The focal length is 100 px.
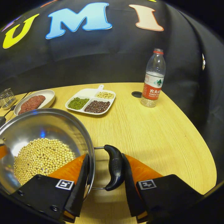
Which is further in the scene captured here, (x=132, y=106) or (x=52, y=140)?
(x=132, y=106)

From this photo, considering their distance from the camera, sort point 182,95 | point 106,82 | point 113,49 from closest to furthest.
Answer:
point 113,49, point 106,82, point 182,95

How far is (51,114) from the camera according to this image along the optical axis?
0.622ft

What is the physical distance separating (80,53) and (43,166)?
1.764ft

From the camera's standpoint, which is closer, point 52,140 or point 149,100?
point 52,140

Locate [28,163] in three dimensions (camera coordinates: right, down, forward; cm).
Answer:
(-18.0, 12.8, 13.1)

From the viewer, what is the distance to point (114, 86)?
490mm

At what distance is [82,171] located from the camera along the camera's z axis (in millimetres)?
87

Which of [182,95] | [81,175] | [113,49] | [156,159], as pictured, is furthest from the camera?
[182,95]

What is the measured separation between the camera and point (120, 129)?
0.256 meters

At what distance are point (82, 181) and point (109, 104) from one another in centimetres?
28.1

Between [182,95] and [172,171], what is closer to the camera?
[172,171]

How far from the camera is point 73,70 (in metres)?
0.465

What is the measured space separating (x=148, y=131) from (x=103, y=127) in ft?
0.402

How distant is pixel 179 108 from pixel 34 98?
607mm

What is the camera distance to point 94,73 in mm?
491

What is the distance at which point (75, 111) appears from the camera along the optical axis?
320 millimetres

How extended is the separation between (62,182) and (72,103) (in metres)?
0.319

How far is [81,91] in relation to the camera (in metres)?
0.405

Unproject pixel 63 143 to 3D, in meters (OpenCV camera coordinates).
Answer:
(-0.104, 0.078, 0.189)

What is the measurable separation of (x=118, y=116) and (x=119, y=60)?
35.3 centimetres

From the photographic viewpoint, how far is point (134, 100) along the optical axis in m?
0.372

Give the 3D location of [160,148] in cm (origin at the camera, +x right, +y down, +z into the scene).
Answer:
(11.5, 9.4, 20.0)
